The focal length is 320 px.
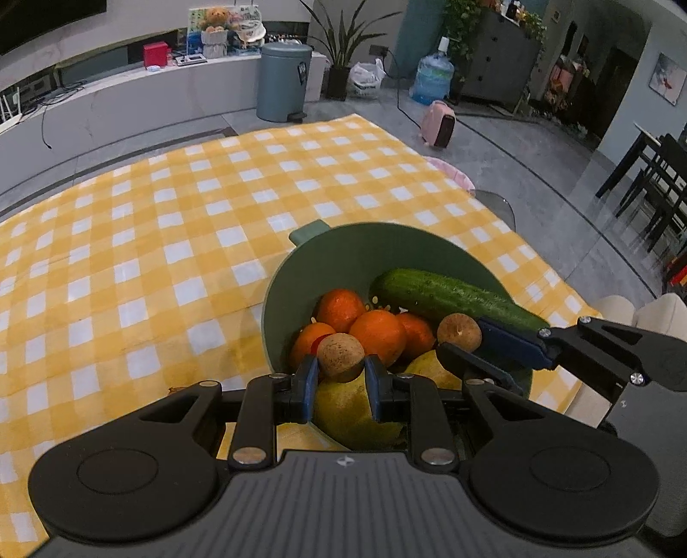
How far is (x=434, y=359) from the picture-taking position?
22.1 centimetres

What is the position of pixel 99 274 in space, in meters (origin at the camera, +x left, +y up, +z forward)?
(0.263, 0.013, 0.269)

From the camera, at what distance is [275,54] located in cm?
116.2

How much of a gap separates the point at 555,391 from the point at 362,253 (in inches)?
10.00

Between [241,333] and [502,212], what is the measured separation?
2.339ft

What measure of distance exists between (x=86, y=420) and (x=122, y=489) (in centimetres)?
23.1

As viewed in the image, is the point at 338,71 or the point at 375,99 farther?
the point at 375,99

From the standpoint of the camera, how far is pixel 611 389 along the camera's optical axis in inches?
4.22

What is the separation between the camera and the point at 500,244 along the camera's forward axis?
0.42 meters

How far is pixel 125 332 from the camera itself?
0.783 ft

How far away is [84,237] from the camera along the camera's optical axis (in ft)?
0.96

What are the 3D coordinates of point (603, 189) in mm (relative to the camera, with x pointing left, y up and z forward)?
(-2086, 787, 1879)

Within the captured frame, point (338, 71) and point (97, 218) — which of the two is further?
point (338, 71)

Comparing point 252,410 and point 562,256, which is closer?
point 252,410

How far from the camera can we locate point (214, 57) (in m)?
1.24

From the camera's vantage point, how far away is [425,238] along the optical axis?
0.27 metres

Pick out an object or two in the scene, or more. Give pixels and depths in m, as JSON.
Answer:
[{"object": "green bowl", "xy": [344, 253], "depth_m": 0.265}, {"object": "cucumber", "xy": [451, 296], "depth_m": 0.234}, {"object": "small brown fruit", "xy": [340, 357], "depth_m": 0.148}]

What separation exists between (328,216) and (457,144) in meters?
1.64
